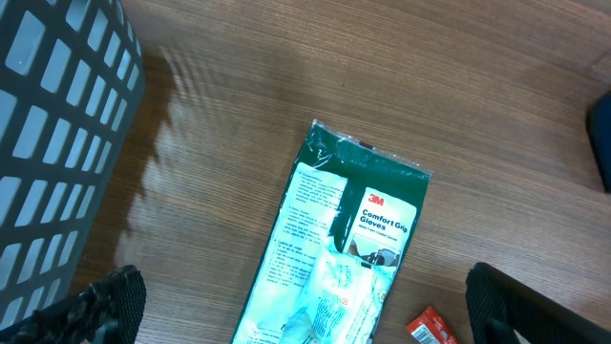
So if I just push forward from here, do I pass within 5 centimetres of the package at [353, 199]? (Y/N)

N

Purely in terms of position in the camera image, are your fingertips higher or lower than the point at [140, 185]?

lower

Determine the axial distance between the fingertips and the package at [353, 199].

~18.8 centimetres

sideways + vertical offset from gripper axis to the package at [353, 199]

right by 4.6 centimetres and down by 8.3 centimetres

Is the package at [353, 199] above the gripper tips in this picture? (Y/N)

Y

